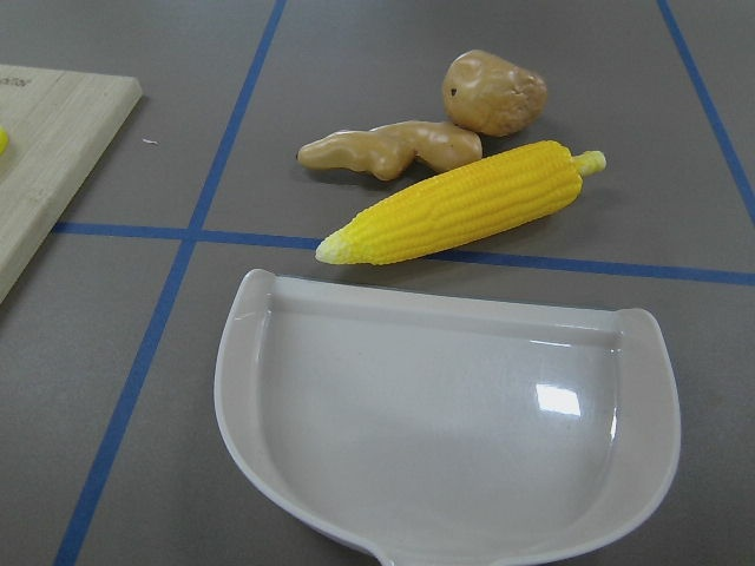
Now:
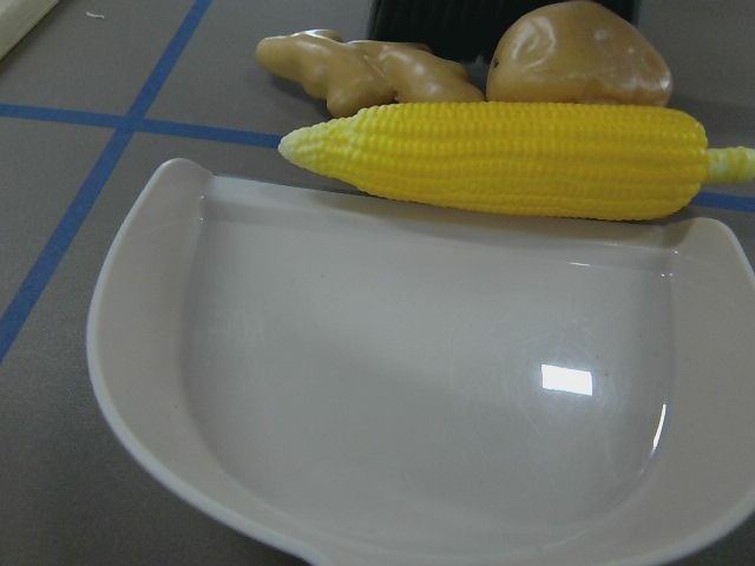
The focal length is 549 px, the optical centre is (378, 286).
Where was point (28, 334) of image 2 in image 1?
[142, 408]
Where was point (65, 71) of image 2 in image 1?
[134, 192]
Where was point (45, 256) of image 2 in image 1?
[144, 347]
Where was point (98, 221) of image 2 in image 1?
[179, 316]
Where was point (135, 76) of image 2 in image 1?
[189, 193]
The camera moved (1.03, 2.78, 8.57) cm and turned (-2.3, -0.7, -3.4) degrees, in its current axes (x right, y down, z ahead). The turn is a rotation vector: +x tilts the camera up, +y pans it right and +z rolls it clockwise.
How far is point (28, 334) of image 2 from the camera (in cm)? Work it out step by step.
In image 1: (142, 408)
Lens distortion: small
With the camera's turn undone = (142, 408) rotated by (2.3, 0.7, 3.4) degrees = (146, 371)
Shift in x = 146 - 28 = 118 px
Pixels from centre = 146 - 378 = -232 px
Depth = (focal length · move right - pixels from centre · move ahead) / shift = (549 · 1.03 - (-232) · 8.57) / 118 = (565.47 - (-1988.24)) / 118 = 2553.71 / 118 = 21.6 cm
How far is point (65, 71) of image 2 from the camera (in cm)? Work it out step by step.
In image 1: (134, 192)
Lens distortion: small
With the camera's turn undone = (134, 192) rotated by (2.3, 0.7, 3.4) degrees = (147, 156)
Shift in y = 156 - 71 = 85 px
Pixels from centre = 156 - 286 = -130 px
Depth = (focal length · move down - pixels from centre · move ahead) / shift = (549 · 2.78 - (-130) · 8.57) / 85 = (1526.22 - (-1114.1)) / 85 = 2640.32 / 85 = 31.1 cm
